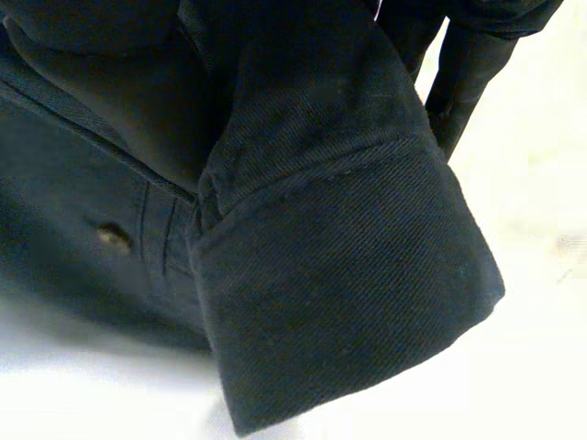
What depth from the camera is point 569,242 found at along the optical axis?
20.80 inches

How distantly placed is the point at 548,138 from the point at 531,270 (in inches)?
7.86

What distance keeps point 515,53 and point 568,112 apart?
0.371ft

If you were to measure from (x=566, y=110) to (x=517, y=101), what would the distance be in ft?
0.208

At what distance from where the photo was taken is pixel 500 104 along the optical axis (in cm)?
54.3

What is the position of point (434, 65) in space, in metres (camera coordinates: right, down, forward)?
(0.229, -0.241, 0.570)

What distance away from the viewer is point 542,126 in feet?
1.722

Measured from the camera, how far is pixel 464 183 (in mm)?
575

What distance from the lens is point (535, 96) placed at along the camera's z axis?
524 mm

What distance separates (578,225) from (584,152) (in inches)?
4.15

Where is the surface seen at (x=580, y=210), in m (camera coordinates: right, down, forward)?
(0.420, -0.010, 0.519)

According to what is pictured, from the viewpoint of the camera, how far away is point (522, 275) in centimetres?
55.7

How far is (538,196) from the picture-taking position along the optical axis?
537mm

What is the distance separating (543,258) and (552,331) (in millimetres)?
114

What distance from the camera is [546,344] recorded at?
21.10 inches

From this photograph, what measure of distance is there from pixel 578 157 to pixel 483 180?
12.4cm

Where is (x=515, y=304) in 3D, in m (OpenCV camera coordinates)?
(0.355, 0.139, 0.566)

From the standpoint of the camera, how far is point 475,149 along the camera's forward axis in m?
0.563
